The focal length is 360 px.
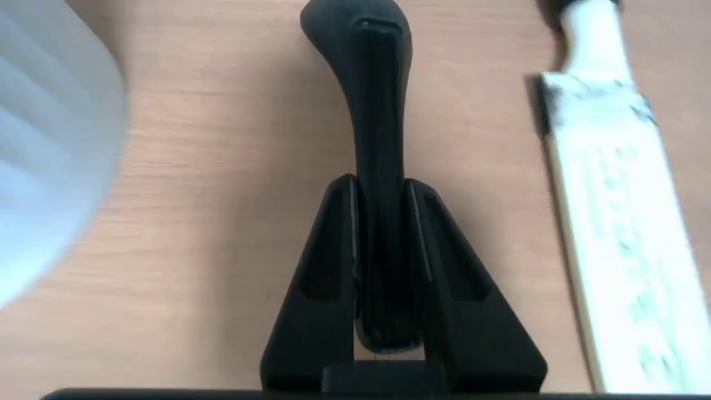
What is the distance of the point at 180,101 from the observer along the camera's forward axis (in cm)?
15.8

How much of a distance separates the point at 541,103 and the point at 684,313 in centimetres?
8.9

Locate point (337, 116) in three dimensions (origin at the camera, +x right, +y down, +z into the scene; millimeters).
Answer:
(-8, -35, 156)

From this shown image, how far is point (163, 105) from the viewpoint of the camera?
157mm

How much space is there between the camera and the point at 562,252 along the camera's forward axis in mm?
131

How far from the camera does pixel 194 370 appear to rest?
0.379ft

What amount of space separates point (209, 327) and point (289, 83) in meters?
0.105

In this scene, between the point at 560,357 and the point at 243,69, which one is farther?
the point at 243,69

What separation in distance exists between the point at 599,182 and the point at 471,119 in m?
0.054

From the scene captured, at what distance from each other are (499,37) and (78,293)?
206 millimetres

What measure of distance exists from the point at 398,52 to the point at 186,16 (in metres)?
0.123

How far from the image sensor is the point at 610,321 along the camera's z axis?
11.4 cm

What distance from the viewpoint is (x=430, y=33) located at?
178 mm

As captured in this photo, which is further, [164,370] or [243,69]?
[243,69]

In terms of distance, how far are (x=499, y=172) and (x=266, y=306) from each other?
0.334 ft

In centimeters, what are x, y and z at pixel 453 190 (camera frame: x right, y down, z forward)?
(3.8, -0.3, 14.2)

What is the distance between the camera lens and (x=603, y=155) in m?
0.135

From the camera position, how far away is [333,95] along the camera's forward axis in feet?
0.524

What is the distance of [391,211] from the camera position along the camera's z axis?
108mm

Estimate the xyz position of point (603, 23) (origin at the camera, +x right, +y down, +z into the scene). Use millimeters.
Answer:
(113, -80, 165)

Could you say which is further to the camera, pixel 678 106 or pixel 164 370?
pixel 678 106
